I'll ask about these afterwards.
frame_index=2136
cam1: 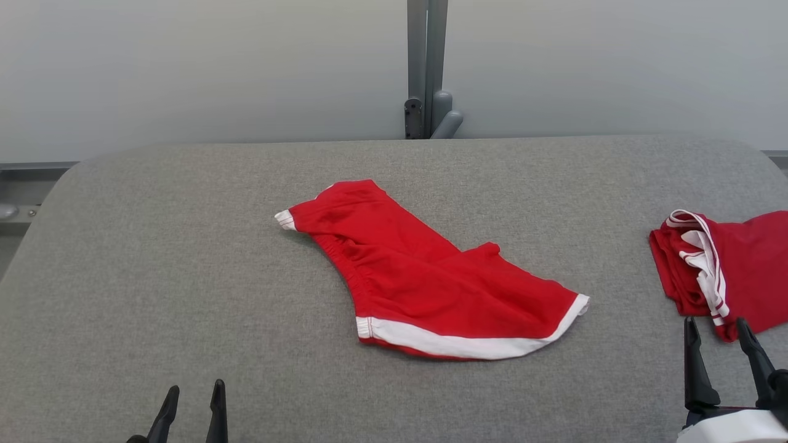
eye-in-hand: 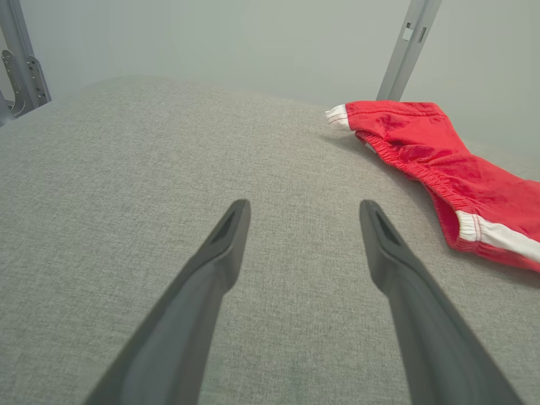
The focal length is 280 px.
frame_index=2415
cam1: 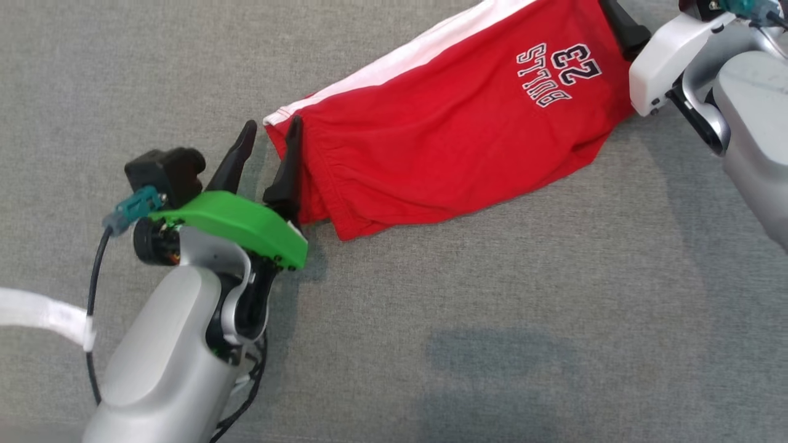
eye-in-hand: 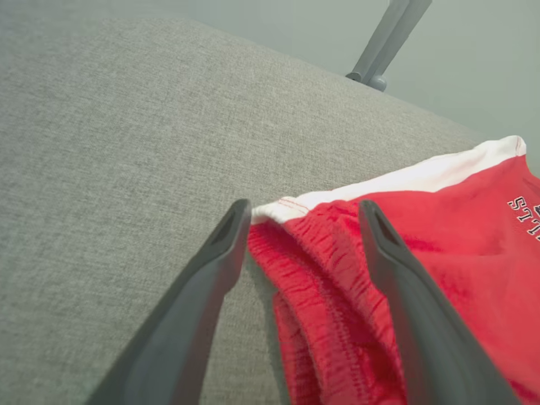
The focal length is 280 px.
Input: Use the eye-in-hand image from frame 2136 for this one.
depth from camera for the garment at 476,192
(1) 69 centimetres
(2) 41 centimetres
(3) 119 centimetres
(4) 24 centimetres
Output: 4
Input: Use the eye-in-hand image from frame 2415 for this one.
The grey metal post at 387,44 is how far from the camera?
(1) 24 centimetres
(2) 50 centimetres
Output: 2
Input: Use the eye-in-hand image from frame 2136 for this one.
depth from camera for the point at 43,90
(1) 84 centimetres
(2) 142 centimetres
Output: 1
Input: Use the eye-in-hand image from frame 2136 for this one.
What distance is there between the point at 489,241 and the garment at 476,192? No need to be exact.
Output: 6 centimetres.
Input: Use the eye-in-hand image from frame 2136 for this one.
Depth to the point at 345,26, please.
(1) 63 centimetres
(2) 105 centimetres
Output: 1
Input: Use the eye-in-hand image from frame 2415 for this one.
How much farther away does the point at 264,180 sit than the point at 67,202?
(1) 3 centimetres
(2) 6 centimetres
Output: 1
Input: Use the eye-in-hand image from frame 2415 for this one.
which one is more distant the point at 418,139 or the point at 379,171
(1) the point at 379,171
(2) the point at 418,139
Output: 2
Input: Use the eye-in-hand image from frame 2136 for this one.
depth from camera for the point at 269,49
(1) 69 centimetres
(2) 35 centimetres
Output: 1
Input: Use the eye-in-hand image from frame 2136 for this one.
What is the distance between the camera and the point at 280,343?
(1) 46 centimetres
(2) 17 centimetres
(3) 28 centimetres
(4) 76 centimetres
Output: 2
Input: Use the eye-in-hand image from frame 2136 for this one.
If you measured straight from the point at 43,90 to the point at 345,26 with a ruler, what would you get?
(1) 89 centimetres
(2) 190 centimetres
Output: 1
